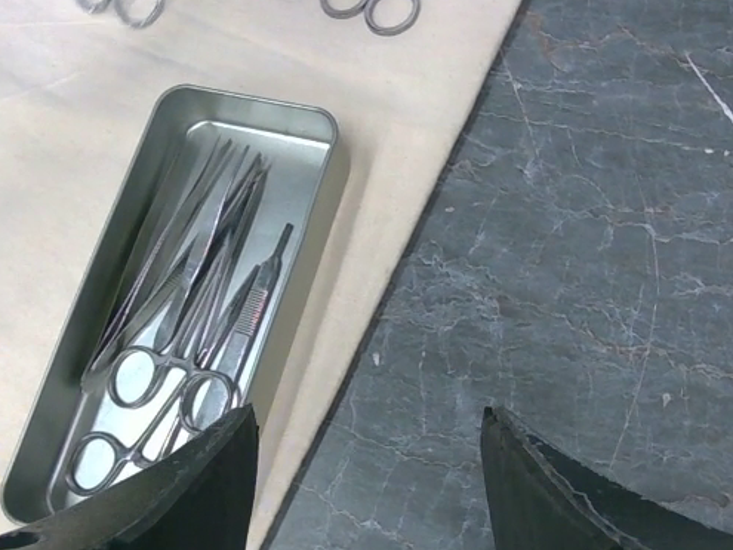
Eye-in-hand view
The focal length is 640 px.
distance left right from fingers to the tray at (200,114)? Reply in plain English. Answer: The off-center distance of the tray from the gripper centerline is 83 millimeters left.
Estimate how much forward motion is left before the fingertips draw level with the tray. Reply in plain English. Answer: Depth-wise, along the approach, the tray lies in front of the fingers by 203 millimeters.
